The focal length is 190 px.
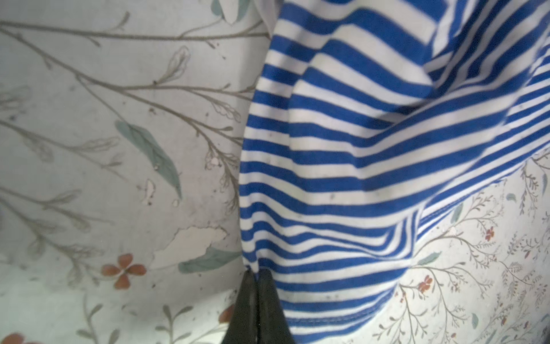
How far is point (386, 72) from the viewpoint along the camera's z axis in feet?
0.221

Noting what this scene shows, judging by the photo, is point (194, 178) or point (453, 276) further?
point (453, 276)

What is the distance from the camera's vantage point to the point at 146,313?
0.084 metres

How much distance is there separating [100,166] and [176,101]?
36 mm

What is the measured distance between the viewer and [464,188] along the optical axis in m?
0.094

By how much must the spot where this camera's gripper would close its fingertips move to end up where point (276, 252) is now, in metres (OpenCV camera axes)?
(0.008, -0.015, -0.005)

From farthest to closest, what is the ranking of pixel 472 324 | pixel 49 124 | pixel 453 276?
1. pixel 472 324
2. pixel 453 276
3. pixel 49 124

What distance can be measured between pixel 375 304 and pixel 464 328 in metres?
0.188

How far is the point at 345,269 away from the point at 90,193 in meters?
0.107

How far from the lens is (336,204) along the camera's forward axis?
0.245 ft

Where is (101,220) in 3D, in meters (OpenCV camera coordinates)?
(-0.061, 0.018, 0.074)

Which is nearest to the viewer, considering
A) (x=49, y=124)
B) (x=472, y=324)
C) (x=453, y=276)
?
(x=49, y=124)

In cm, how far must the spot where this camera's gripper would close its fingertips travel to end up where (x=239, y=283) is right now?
1.1

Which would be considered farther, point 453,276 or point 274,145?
point 453,276

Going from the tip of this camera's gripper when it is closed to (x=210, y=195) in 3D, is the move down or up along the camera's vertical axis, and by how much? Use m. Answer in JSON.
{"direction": "up", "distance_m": 0.041}

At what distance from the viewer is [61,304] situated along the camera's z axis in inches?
2.90

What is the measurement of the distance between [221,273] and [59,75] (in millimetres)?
94

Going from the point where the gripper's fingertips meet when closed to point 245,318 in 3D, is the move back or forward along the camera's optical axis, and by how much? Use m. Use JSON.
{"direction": "back", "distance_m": 0.030}

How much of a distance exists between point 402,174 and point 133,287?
4.51 inches

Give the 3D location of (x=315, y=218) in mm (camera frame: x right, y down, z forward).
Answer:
(22, 18, 78)

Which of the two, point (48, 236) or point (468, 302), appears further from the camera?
point (468, 302)

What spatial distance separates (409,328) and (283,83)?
20.1 centimetres

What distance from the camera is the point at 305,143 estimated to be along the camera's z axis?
0.237 feet

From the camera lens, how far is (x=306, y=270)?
8.6cm

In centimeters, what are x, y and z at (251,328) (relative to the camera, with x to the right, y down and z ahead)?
(-0.3, 4.7, 6.1)

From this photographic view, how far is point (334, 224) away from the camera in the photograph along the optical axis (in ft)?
0.253

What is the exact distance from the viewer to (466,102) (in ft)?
0.217
